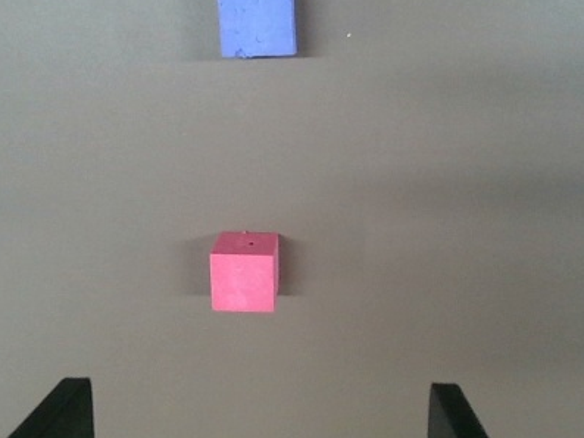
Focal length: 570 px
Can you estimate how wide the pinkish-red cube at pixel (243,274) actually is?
Approx. 0.065 m.
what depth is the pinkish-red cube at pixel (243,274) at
Approx. 0.537 m.
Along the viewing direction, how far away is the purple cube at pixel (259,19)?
Approx. 0.472 m.
